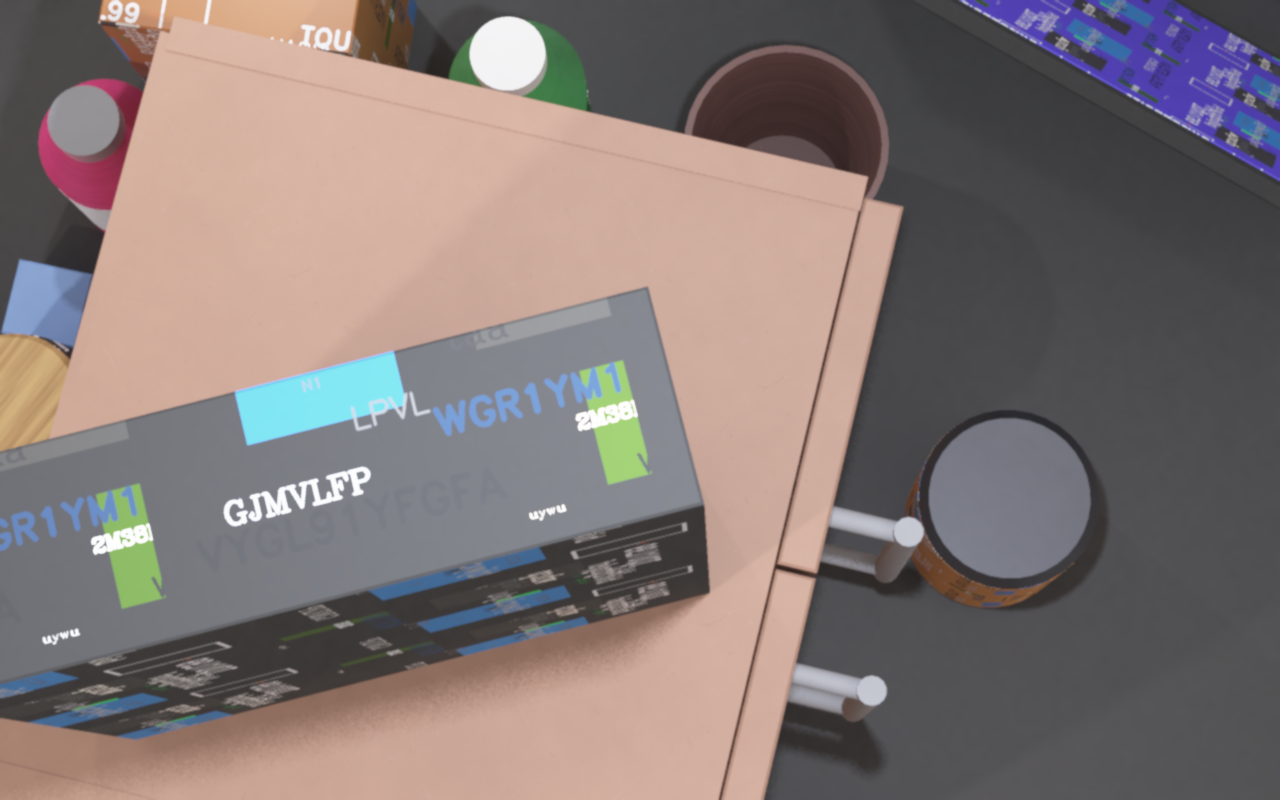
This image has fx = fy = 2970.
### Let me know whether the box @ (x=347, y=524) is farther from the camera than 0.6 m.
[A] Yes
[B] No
[A] Yes

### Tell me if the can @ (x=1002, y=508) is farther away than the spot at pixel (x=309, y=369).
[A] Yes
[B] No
[A] Yes

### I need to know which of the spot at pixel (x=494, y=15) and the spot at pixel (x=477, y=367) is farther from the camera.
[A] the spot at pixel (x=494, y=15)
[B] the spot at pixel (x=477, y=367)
[A] the spot at pixel (x=494, y=15)

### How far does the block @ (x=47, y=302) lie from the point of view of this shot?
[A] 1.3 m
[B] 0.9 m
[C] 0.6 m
[A] 1.3 m

